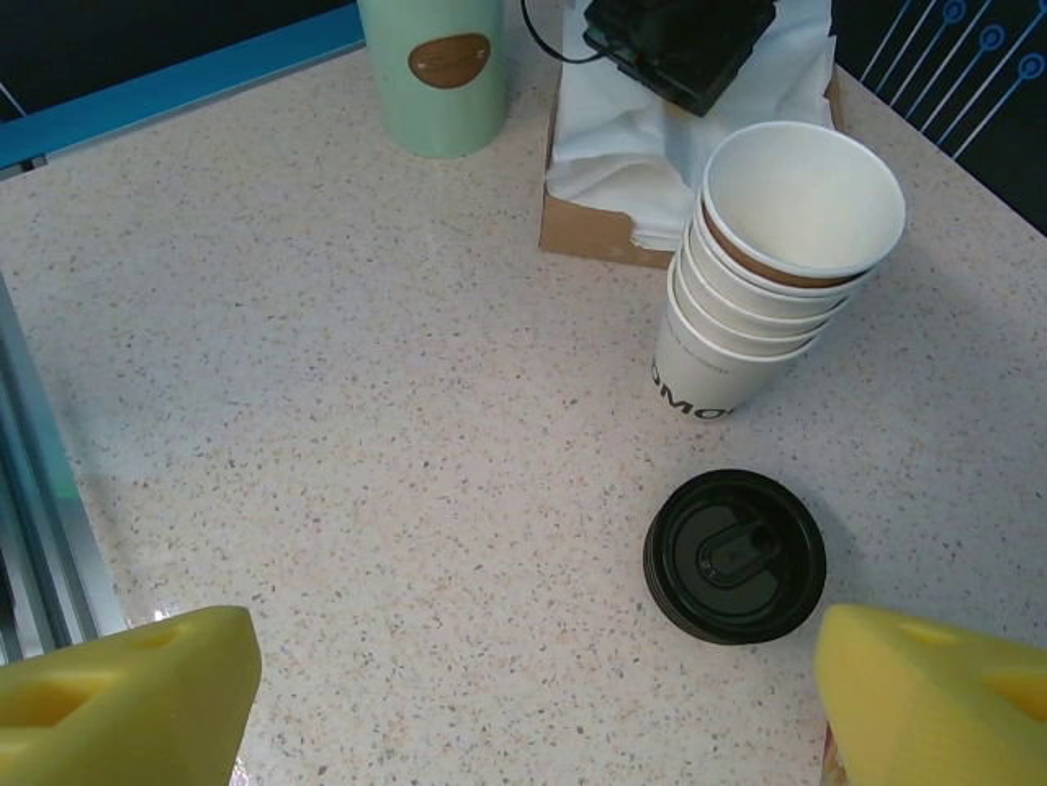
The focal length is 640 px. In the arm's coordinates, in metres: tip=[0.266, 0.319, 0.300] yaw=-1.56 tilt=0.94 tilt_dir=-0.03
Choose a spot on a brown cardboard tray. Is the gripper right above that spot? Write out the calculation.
Brown cardboard tray: at (597, 230)
Where the gripper would land: (507, 704)
Gap right in the image ≈ 0.059 m
Gap up in the image ≈ 0.297 m
Image right, in the arm's axes = (cos(yaw), sin(yaw)) = (cos(-1.56), sin(-1.56)) = (0.011, -1.000)
Image up, in the arm's axes = (-sin(yaw), cos(yaw)) = (1.000, 0.011)
Move = gap right * image right + gap up * image up = 0.059 * (0.011, -1.000) + 0.297 * (1.000, 0.011) = (0.298, -0.056) m
Target = tip + move = (0.266, 0.319) + (0.298, -0.056) = (0.564, 0.263) m
Length of the move = sqrt(0.298^2 + (-0.056)^2) = 0.303 m
Lined up (within 0.02 m)? 0.303 >= 0.02, so no
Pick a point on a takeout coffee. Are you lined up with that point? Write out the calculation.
Takeout coffee: at (735, 554)
Where the gripper would land: (507, 704)
Gap right in the image ≈ 0.123 m
Gap up in the image ≈ 0.073 m
Image right, in the arm's axes = (cos(yaw), sin(yaw)) = (cos(-1.56), sin(-1.56)) = (0.011, -1.000)
Image up, in the arm's axes = (-sin(yaw), cos(yaw)) = (1.000, 0.011)
Move = gap right * image right + gap up * image up = 0.123 * (0.011, -1.000) + 0.073 * (1.000, 0.011) = (0.074, -0.122) m
Target = tip + move = (0.266, 0.319) + (0.074, -0.122) = (0.340, 0.197) m
Length of the move = sqrt(0.074^2 + (-0.122)^2) = 0.143 m
Lined up (within 0.02 m)? 0.143 >= 0.02, so no
